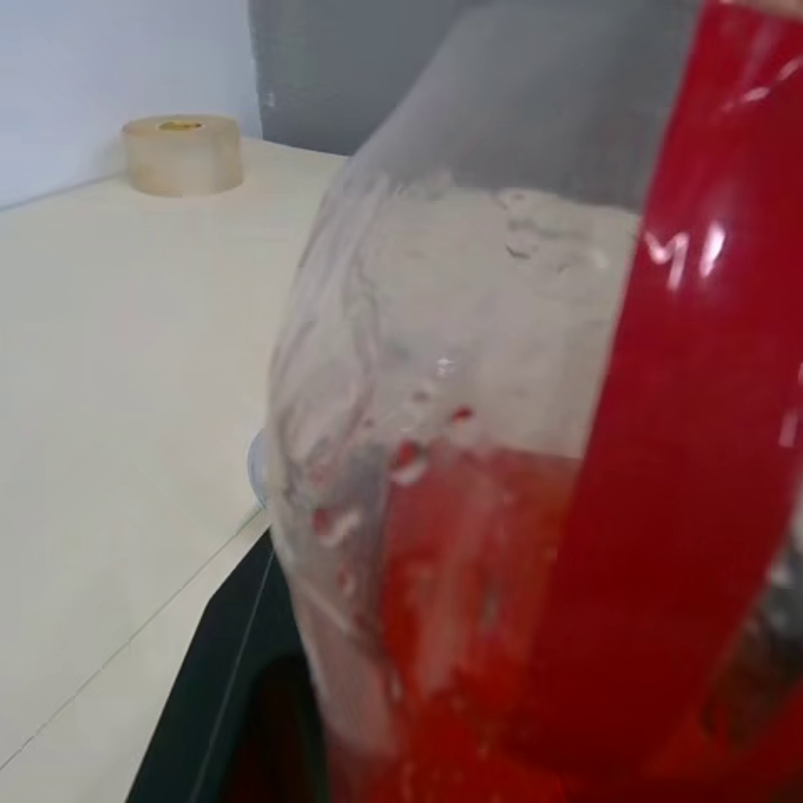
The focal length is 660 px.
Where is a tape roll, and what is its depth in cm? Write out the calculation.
Location: (181, 154)
Edges: (122, 158), (241, 154)
Size in pixels = √((241 - 122)² + (158 - 154)²) = 119 px
Physical size ≈ 10.5 cm
Depth = focal length · physical size / size in pixels = 660 · 10.5 / 119 = 58.2 cm
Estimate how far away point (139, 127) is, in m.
0.608
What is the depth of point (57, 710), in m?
0.192
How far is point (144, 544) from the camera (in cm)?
24.6
